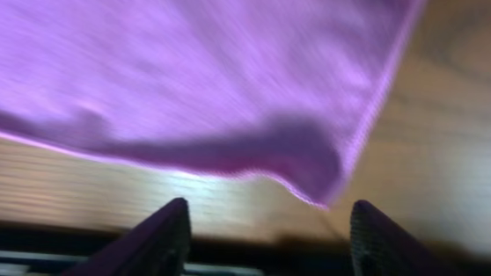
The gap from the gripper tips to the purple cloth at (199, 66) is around 4.0 inches.
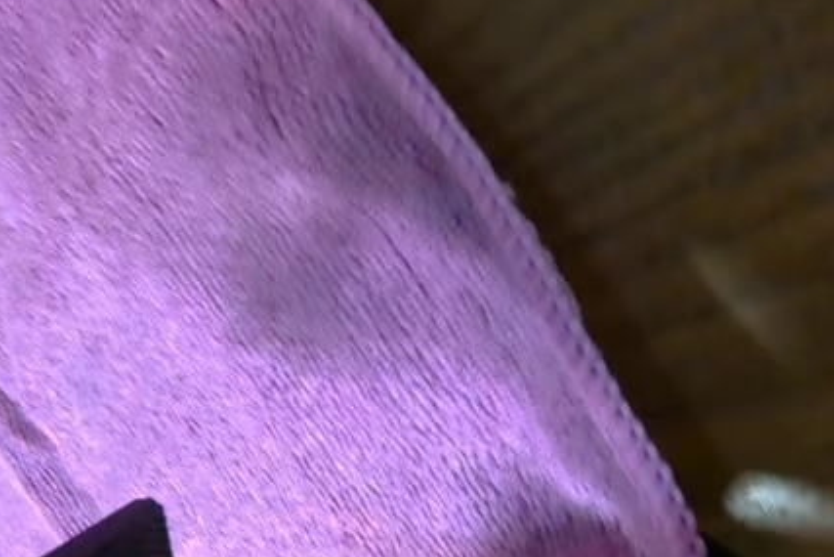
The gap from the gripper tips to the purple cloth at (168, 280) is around 2.6 inches.
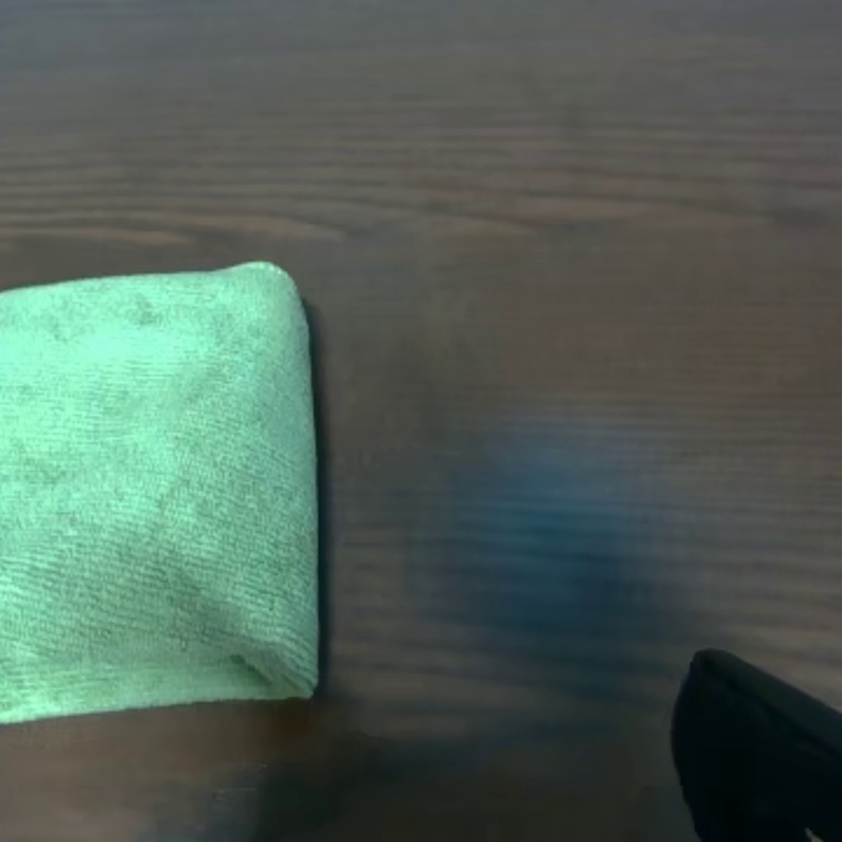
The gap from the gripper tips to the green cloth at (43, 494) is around 4.7 inches.
